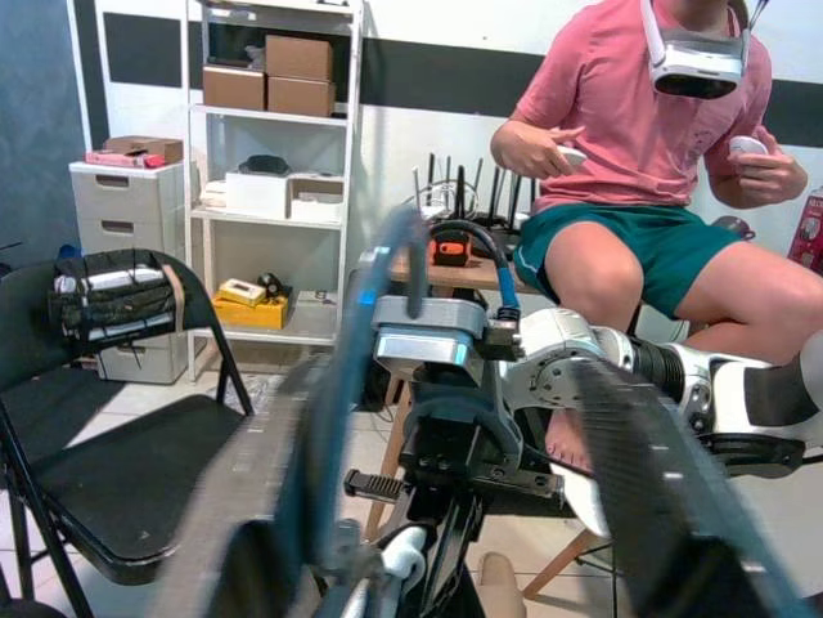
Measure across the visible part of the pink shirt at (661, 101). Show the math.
Actual span ≈ 48.2 cm
Opposite edges: (517, 108), (768, 97)
Apparent span = sqrt((768 - 517)^2 + (108 - 97)^2) = 251 px
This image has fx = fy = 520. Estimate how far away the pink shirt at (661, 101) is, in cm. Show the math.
Depth = focal length * actual span / apparent span = 520 * 48.2 / 251 = 99.9 cm
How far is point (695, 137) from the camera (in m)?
0.99
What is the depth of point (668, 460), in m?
0.07
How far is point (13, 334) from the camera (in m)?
0.81
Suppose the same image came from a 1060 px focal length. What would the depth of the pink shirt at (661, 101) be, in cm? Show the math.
Depth = focal length * actual span / apparent span = 1060 * 48.2 / 251 = 203.6 cm
